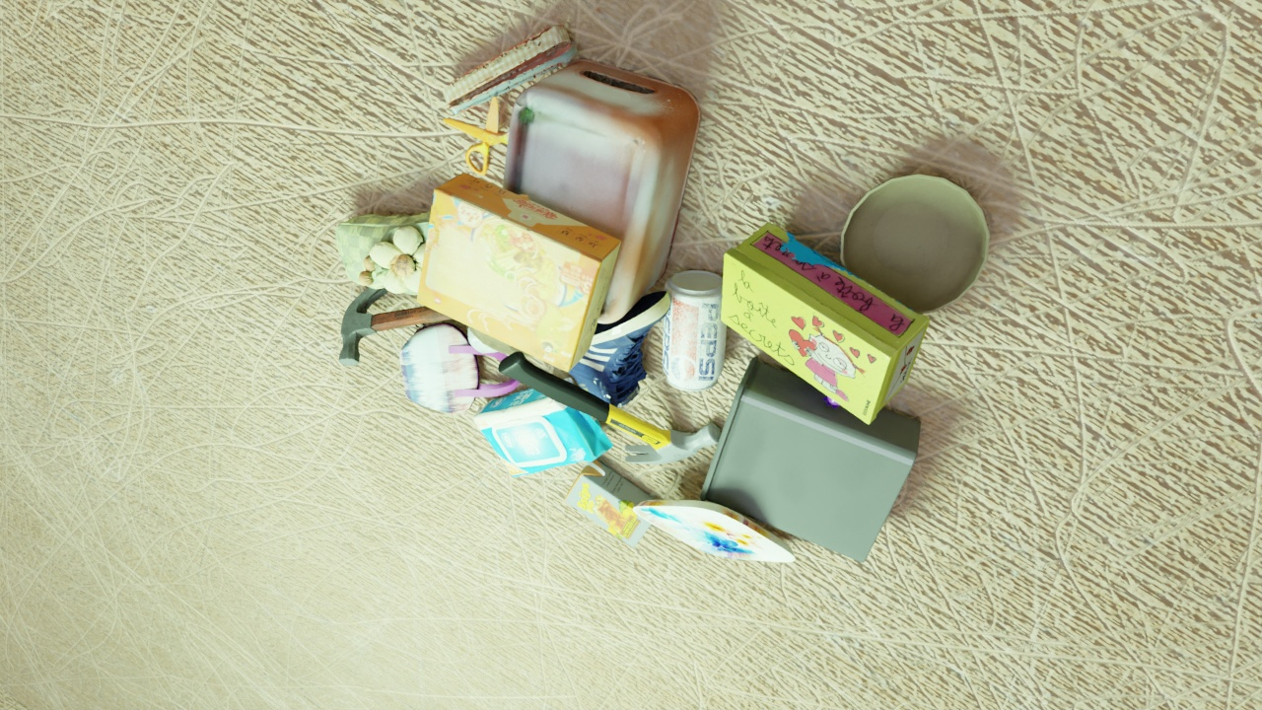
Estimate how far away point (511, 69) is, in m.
1.04
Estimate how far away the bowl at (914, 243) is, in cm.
98.4
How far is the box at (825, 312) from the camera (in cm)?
100.1
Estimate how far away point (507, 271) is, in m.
0.94
